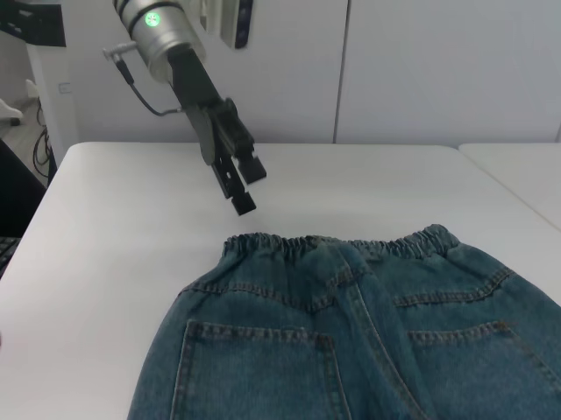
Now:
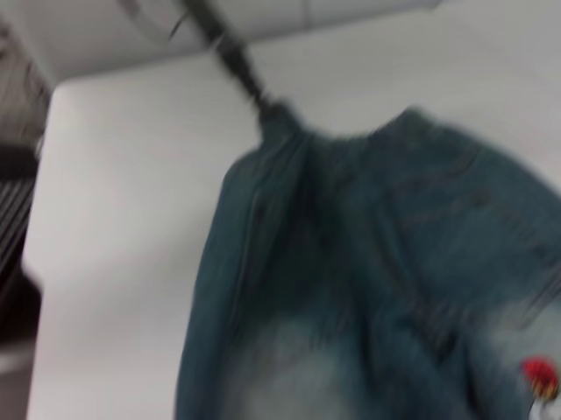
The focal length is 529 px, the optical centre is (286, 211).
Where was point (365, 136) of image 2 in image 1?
[383, 244]
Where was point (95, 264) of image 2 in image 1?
[66, 317]
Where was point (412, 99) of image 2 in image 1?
[432, 219]
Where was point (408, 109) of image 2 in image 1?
[430, 227]
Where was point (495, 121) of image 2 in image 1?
[519, 255]
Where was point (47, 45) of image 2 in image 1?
[78, 100]
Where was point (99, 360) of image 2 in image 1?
out of view
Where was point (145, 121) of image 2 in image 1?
[156, 188]
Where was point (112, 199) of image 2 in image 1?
[103, 254]
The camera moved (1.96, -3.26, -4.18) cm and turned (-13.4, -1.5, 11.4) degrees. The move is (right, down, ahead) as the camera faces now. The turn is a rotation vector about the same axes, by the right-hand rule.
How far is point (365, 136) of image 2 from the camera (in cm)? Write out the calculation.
In image 1: (383, 244)
Lens distortion: small
Corrected for the turn = (383, 244) rotated by (13.4, 1.5, -11.4) degrees = (391, 98)
Disparity in y = 98 - 136 = -38 px
Pixels from centre = 98 - 211 = -113 px
Depth = (focal length · move down - pixels from centre · move ahead) / disparity = (529 · (-3.26) - (-113) · (-4.18)) / (-38) = (-1724.54 - 472.34) / (-38) = -2196.88 / (-38) = 57.8 cm
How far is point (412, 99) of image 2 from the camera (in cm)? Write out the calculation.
In image 1: (432, 219)
Lens distortion: small
Corrected for the turn = (432, 219) rotated by (13.4, 1.5, -11.4) degrees = (438, 62)
Disparity in y = 62 - 99 = -37 px
Pixels from centre = 62 - 211 = -149 px
Depth = (focal length · move down - pixels from centre · move ahead) / disparity = (529 · (-3.26) - (-149) · (-4.18)) / (-37) = (-1724.54 - 622.82) / (-37) = -2347.36 / (-37) = 63.4 cm
